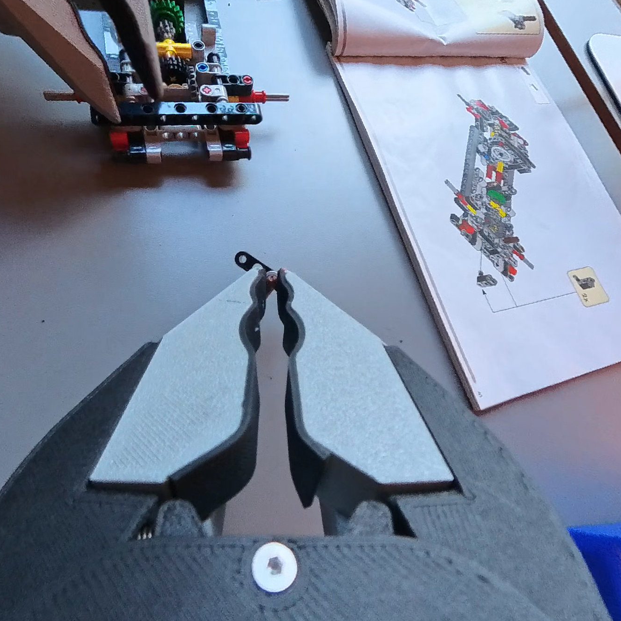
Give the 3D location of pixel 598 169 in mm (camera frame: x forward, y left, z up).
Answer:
(333, -233, 115)

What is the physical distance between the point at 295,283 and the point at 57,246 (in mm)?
132

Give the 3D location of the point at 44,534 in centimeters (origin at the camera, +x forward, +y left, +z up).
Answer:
(5.3, 4.0, -3.4)

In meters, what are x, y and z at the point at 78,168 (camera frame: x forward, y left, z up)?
(0.190, 0.125, 0.076)

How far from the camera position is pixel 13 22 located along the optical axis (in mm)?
134

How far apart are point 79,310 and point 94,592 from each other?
0.15 meters

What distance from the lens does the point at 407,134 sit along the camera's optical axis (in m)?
0.27

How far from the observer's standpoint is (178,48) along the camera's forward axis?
8.05 inches

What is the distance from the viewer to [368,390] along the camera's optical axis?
84 millimetres

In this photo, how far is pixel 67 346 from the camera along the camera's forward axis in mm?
161

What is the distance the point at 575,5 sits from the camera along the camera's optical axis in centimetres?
42.2

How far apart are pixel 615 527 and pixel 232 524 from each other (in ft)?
0.58

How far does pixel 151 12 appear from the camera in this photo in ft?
0.69

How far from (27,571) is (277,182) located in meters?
0.21

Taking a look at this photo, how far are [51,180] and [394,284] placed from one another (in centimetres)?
19.8

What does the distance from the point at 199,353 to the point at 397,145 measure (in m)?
0.23

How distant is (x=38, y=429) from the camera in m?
0.15

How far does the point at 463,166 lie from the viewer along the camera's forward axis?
279 millimetres
